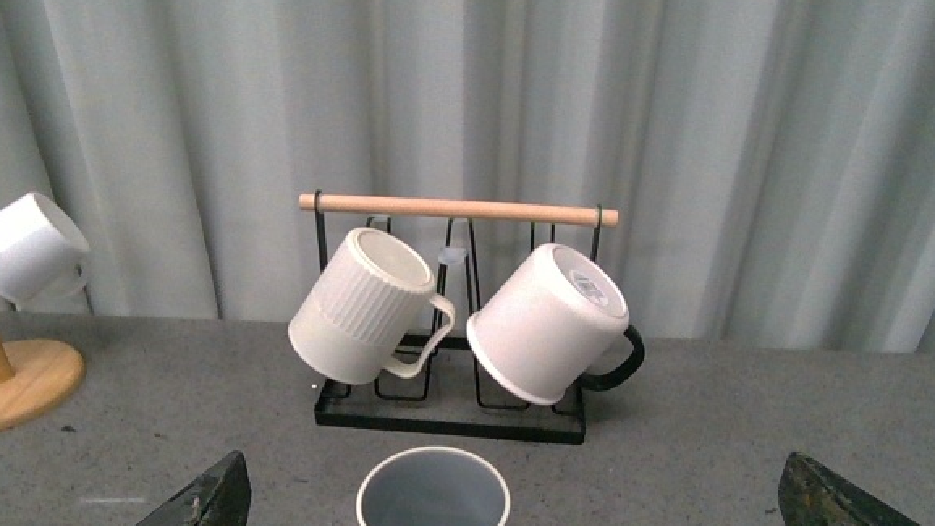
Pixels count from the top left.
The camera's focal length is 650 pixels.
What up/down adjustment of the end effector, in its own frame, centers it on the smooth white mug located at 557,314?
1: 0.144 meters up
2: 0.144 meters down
2
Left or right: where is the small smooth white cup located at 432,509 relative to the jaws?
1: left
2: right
1
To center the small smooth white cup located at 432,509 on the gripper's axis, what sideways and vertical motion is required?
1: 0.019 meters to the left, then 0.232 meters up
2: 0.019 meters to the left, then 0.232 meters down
2
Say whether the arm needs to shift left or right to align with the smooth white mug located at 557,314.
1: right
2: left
1
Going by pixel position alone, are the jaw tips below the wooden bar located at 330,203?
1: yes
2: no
1
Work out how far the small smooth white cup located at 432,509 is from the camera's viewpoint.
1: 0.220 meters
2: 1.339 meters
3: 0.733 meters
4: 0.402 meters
4
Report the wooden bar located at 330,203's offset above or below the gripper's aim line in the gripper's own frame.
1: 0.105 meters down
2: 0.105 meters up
1
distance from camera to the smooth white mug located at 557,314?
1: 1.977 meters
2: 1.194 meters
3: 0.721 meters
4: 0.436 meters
4
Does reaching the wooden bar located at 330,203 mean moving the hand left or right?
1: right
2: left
2
